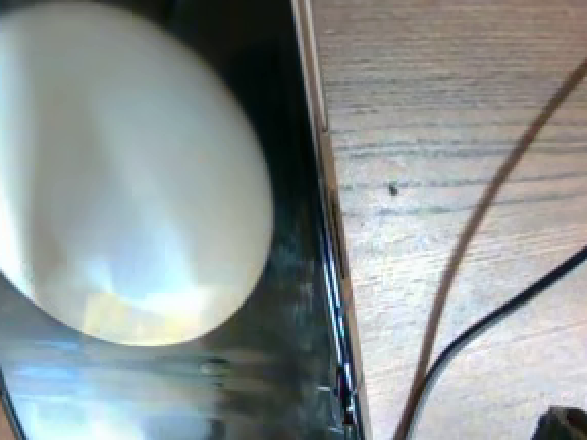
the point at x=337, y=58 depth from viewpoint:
0.192 metres
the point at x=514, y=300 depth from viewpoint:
0.282 metres
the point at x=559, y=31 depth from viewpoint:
0.229 metres
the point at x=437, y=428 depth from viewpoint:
0.296 metres
